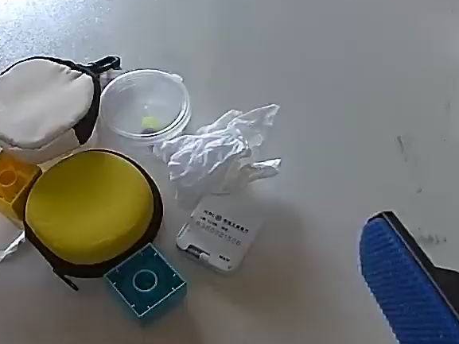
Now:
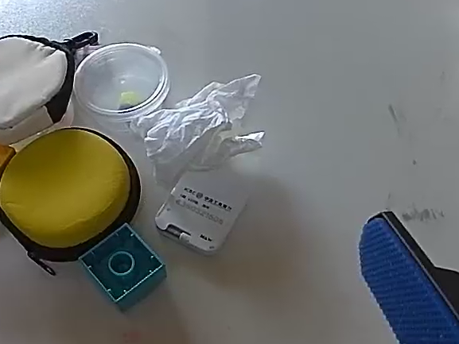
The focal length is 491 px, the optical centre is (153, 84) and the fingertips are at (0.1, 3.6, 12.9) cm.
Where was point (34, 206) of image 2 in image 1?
[60, 224]
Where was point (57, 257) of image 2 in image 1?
[82, 273]
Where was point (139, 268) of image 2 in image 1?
[162, 286]
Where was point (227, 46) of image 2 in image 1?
[240, 74]
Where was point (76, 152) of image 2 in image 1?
[102, 174]
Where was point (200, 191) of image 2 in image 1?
[218, 213]
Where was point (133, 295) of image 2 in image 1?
[155, 311]
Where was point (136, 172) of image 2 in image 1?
[159, 194]
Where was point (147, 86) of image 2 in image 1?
[169, 112]
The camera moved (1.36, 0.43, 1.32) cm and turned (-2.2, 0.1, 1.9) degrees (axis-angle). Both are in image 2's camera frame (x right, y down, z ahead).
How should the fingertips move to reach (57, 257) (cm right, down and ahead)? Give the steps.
Same point in image 1: (82, 273)
Lens distortion: large, but it mostly cancels out here
Without the rotation = (82, 273) rotated by (2.2, -0.1, -1.9) degrees = (88, 254)
Parallax in x = 88 - 57 = 31 px
Pixels from centre = 88 - 153 = -65 px
Depth = (focal length · move right - pixels from centre · move ahead) / parallax = (491 · 1.36 - (-65) · 1.32) / 31 = (667.76 - (-85.8)) / 31 = 753.56 / 31 = 24.3 cm
Right of the camera ≈ -5.0 cm
Down from the camera ≈ 9.1 cm
From the fingertips = (right, down, depth) - fingertips = (-5.0, 9.1, 24.3) - (0.1, 3.6, 12.9) = (-5.1, 5.5, 11.4) cm
Between the fingers? no
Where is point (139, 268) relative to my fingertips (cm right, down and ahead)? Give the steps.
Same point in image 1: (162, 286)
Lens distortion: large, but it mostly cancels out here
Without the rotation = (162, 286) rotated by (2.2, -0.1, -1.9) degrees = (167, 264)
Parallax in x = 167 - 139 = 28 px
Pixels from centre = 167 - 153 = 14 px
Depth = (focal length · move right - pixels from centre · move ahead) / parallax = (491 · 1.36 - 14 · 1.32) / 28 = (667.76 - 18.48) / 28 = 649.28 / 28 = 23.2 cm
Right of the camera ≈ -0.7 cm
Down from the camera ≈ 9.2 cm
From the fingertips = (right, down, depth) - fingertips = (-0.7, 9.2, 23.2) - (0.1, 3.6, 12.9) = (-0.8, 5.6, 10.3) cm
Between the fingers? no
